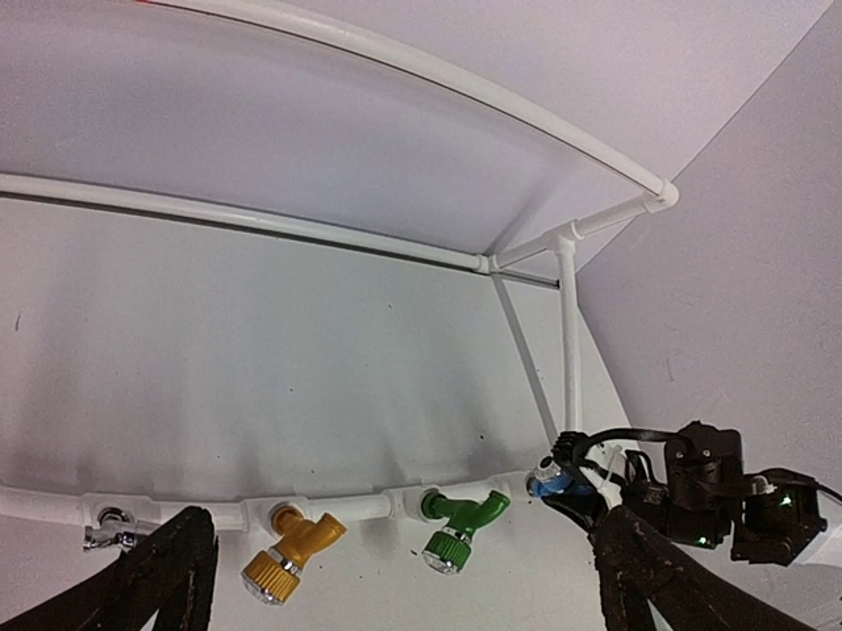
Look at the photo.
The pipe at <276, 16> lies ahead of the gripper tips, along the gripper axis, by 25.7 cm.
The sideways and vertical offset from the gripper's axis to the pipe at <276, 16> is 9.4 cm left and 15.9 cm up.
